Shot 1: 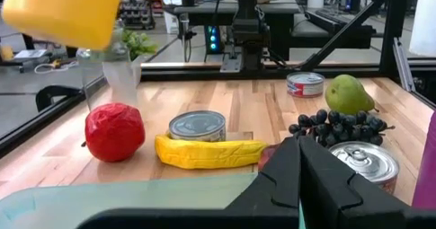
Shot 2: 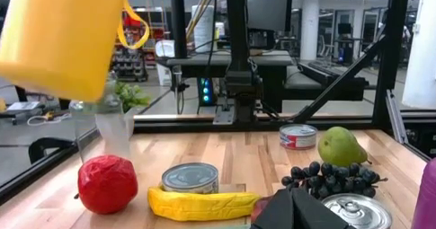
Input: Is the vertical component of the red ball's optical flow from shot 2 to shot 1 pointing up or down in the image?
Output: up
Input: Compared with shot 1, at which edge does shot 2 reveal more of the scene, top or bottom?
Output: top
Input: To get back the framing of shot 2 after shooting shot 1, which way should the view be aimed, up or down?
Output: up
